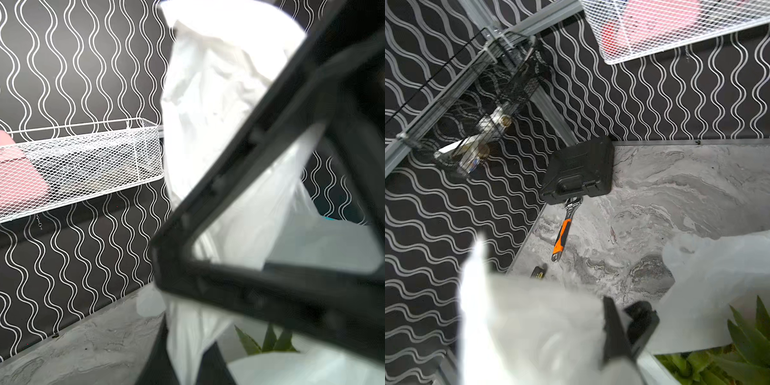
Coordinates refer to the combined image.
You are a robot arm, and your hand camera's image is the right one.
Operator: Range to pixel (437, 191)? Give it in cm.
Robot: ~58.9 centimeters
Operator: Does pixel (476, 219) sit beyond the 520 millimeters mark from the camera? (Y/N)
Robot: Y
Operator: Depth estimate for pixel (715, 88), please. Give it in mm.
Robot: ~464 millimeters
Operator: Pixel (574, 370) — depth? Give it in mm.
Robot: ~73 millimeters
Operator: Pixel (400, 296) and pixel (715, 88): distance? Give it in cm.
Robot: ~86.3 centimeters
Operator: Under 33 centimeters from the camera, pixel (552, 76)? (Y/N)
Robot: N
